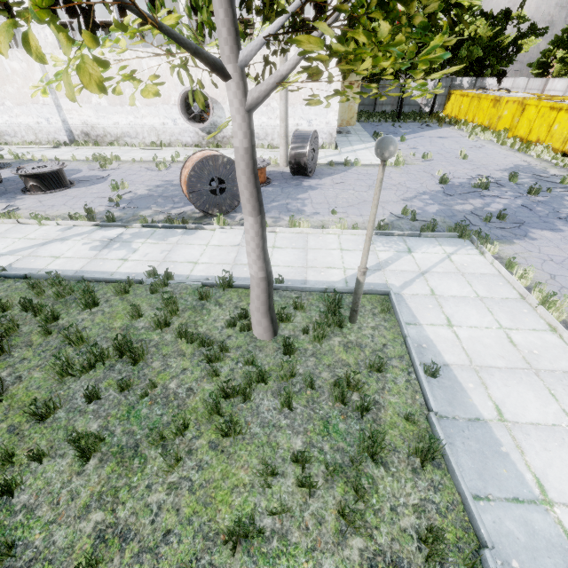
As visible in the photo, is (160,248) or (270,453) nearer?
(270,453)

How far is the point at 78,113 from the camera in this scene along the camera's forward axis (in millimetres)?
19172

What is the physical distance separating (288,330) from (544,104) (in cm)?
2534

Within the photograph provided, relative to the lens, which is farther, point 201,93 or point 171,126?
point 171,126

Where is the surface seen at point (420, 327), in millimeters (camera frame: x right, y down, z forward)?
(2769, 893, 5773)

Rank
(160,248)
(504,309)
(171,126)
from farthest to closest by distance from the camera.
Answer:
(171,126) > (160,248) > (504,309)

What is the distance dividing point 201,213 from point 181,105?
12097mm

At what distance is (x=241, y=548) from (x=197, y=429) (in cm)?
152

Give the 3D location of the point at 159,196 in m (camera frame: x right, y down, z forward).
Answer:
(-5.28, -3.70, 12.02)

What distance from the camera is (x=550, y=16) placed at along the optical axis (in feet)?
241

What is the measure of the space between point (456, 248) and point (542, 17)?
112874 mm

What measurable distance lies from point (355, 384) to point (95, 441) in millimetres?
3831

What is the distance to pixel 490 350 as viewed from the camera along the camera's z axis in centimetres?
530

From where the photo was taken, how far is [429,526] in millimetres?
3133

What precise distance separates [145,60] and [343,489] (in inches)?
904

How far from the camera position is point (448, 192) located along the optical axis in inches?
487

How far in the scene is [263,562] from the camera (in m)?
3.01

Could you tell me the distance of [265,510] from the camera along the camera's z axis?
132 inches

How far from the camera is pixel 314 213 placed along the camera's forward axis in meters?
10.5

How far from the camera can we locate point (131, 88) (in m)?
18.1

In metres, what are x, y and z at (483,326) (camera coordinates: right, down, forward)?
(4.08, 0.86, 5.81)

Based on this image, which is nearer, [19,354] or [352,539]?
[352,539]

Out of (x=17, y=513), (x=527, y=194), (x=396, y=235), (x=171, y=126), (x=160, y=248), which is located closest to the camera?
(x=17, y=513)
